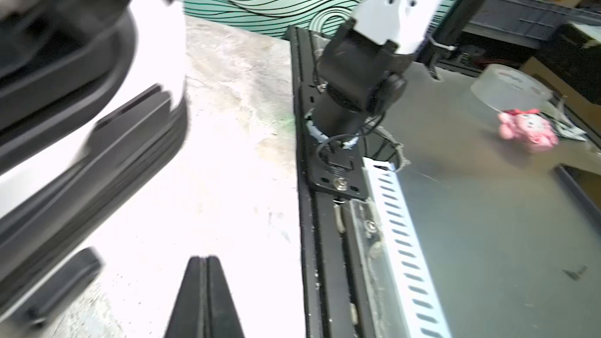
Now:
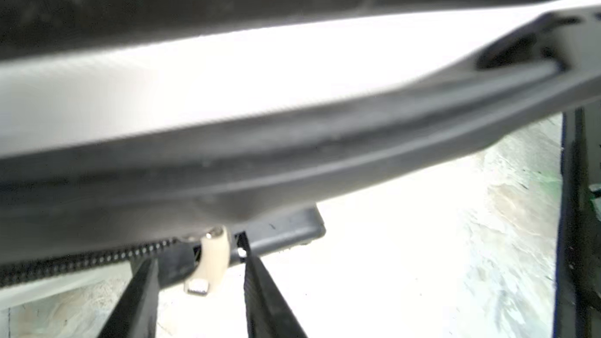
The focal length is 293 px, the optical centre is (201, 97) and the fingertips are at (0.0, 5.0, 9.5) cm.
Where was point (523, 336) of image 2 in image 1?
[284, 235]
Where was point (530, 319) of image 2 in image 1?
[285, 221]
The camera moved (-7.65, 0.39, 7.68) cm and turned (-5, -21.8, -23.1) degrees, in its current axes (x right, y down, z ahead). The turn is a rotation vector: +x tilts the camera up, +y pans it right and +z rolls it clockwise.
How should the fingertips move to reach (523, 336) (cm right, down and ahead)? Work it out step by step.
In image 1: (284, 235)
Lens distortion: small
Corrected for the turn = (284, 235) rotated by (5, 21.8, 23.1) degrees = (346, 271)
Disparity in x = 346 - 523 = -177 px
Pixels from centre = 346 - 201 = 145 px
Depth = (focal length * move right - pixels from centre * move ahead) / disparity = (293 * (-7.65) - 145 * 7.68) / (-177) = (-2241.45 - 1113.6) / (-177) = -3355.05 / (-177) = 19.0 cm
Right of the camera: about 21.1 cm
Down from the camera: about 14.6 cm
Offset = (right, down, depth) - fingertips = (21.1, 14.6, 19.0) - (0.0, 5.0, 9.5) = (21.1, 9.6, 9.5) cm
Is that point where the fingertips would close? no
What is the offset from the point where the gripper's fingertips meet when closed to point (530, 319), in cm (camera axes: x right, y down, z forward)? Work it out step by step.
In image 1: (285, 221)
Lens distortion: small
Corrected for the turn = (285, 221) rotated by (5, 21.8, 23.1) degrees = (354, 259)
Disparity in x = 354 - 530 = -176 px
Pixels from centre = 354 - 201 = 153 px
Depth = (focal length * move right - pixels from centre * move ahead) / disparity = (293 * (-7.65) - 153 * 7.68) / (-176) = (-2241.45 - 1175.04) / (-176) = -3416.49 / (-176) = 19.4 cm
Right of the camera: about 22.0 cm
Down from the camera: about 13.9 cm
Offset = (right, down, depth) - fingertips = (22.0, 13.9, 19.4) - (0.0, 5.0, 9.5) = (22.0, 8.9, 9.9) cm
Is that point where the fingertips would close? no
